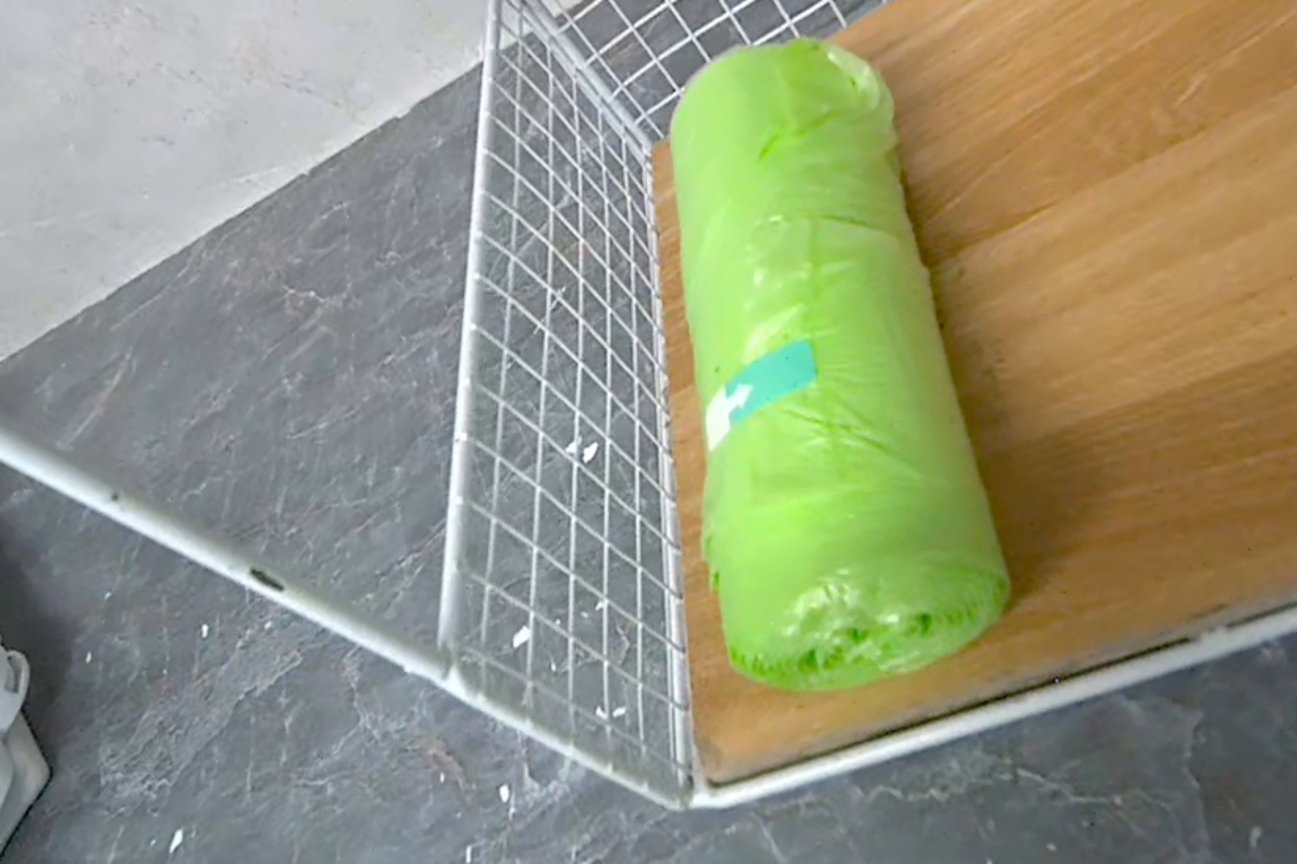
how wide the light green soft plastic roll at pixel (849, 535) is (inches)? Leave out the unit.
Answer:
1.9
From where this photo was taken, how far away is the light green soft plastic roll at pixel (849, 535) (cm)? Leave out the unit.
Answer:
17.8
